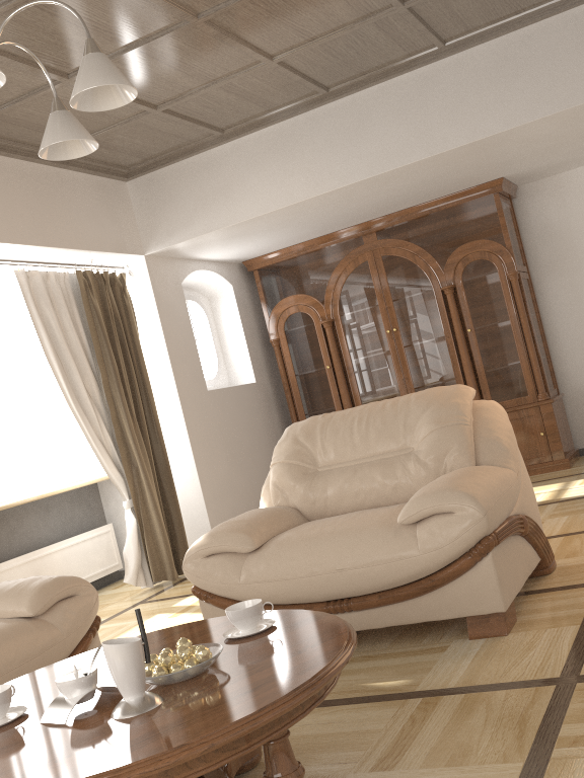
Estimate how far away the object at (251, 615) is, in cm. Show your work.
Opposite edges: (224, 609), (272, 609)
Actual span ≈ 13.2 cm
Span in the image = 272 - 224 = 48 px
Focal length ≈ 900 px
Distance = focal length × actual span / span in the image = 900 × 13.2 / 48 = 247.5 cm
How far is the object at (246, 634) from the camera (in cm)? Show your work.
Opposite edges: (223, 639), (276, 622)
Actual span ≈ 15.1 cm
Span in the image = √((276 - 223)² + (639 - 622)²) = 56 px
Distance = focal length × actual span / span in the image = 900 × 15.1 / 56 = 242.7 cm
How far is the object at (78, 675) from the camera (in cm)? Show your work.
Opposite edges: (72, 656), (71, 726)
Actual span ≈ 16.5 cm
Span in the image = √((72 - 71)² + (726 - 656)²) = 70 px
Distance = focal length × actual span / span in the image = 900 × 16.5 / 70 = 212.1 cm
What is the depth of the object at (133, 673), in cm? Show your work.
Opposite edges: (124, 637), (135, 717)
Actual span ≈ 18.1 cm
Span in the image = √((135 - 124)² + (717 - 637)²) = 81 px
Distance = focal length × actual span / span in the image = 900 × 18.1 / 81 = 201.1 cm
